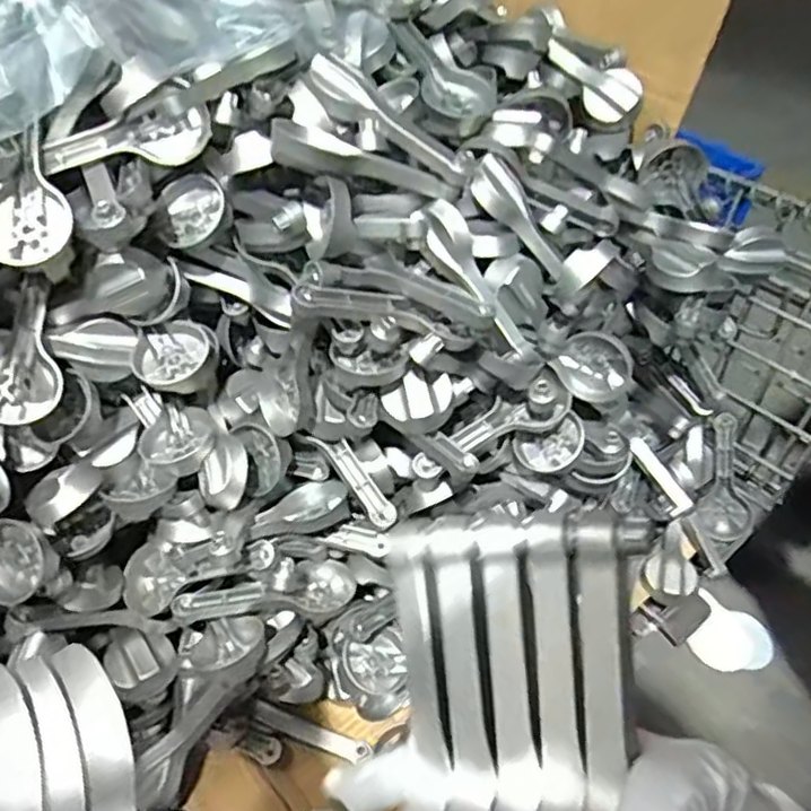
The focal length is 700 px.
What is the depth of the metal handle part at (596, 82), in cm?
66.0
